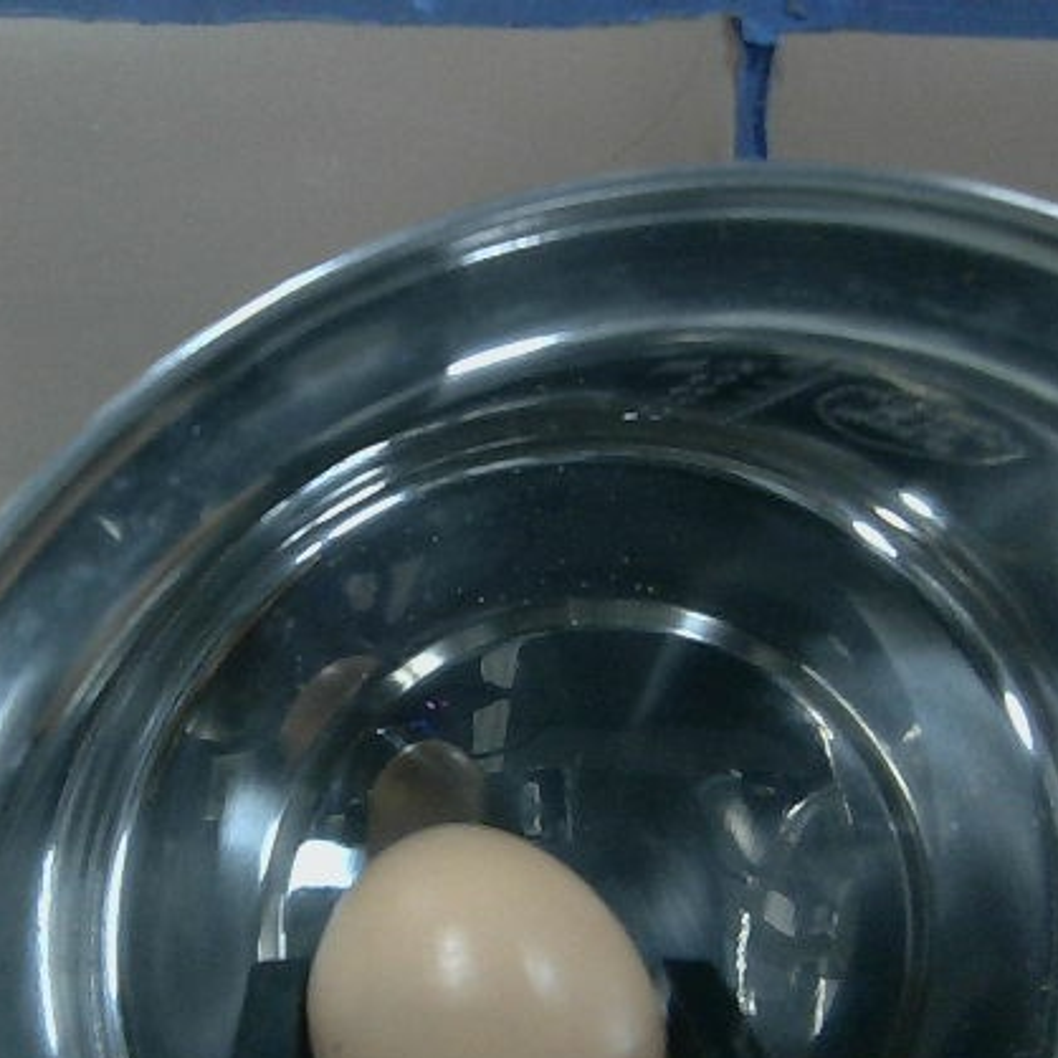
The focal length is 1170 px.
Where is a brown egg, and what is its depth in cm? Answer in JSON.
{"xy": [487, 1011], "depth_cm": 13.5}
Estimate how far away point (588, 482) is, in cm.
22.0
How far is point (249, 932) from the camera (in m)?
0.225
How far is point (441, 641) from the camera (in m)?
0.230
